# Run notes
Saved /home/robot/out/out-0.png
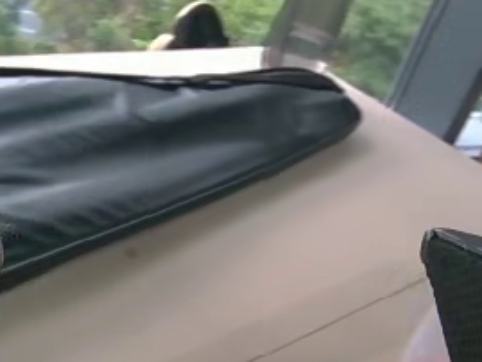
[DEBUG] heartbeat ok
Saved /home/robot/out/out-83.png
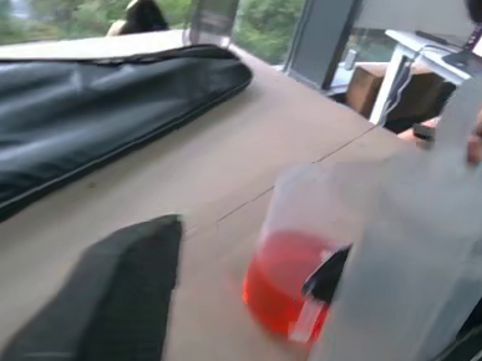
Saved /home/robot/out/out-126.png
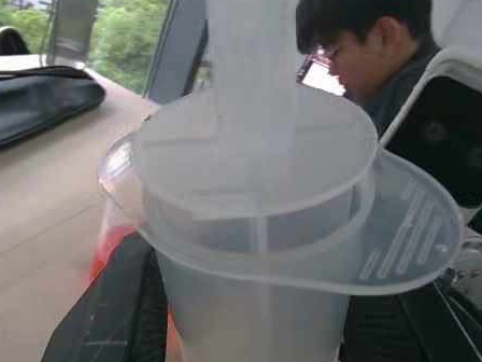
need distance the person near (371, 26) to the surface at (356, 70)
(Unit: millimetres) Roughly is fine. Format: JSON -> {"value_mm": 91}
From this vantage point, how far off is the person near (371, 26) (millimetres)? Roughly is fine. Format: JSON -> {"value_mm": 863}
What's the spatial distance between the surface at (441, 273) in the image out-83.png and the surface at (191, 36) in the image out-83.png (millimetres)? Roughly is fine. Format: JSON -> {"value_mm": 651}
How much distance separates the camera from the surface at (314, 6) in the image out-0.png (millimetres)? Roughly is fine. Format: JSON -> {"value_mm": 705}
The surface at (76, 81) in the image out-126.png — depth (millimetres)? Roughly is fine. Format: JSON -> {"value_mm": 622}
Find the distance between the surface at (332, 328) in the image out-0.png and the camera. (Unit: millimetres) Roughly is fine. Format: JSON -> {"value_mm": 416}
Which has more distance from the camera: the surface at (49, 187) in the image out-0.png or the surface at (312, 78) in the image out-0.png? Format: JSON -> {"value": "surface at (312, 78) in the image out-0.png"}
